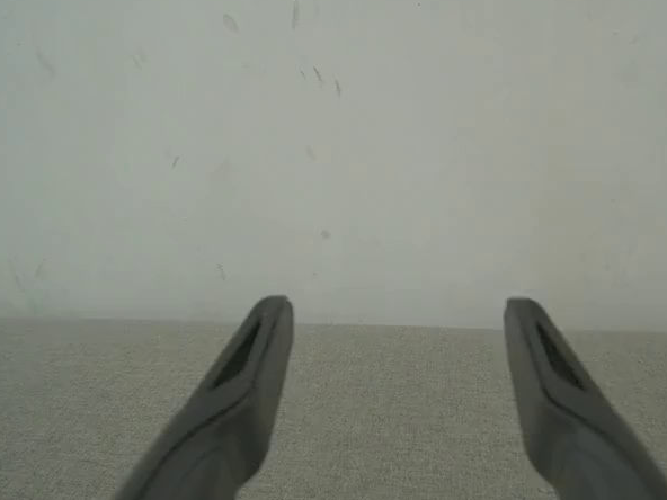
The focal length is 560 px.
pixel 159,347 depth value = 46.7 centimetres.
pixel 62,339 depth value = 49.2 centimetres.
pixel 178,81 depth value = 55.7 centimetres.
